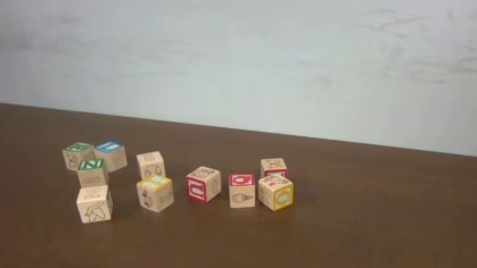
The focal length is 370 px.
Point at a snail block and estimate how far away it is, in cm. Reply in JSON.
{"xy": [243, 182], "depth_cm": 44.1}
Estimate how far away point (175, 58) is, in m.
0.63
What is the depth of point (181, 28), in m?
0.60
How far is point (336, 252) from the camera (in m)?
0.38
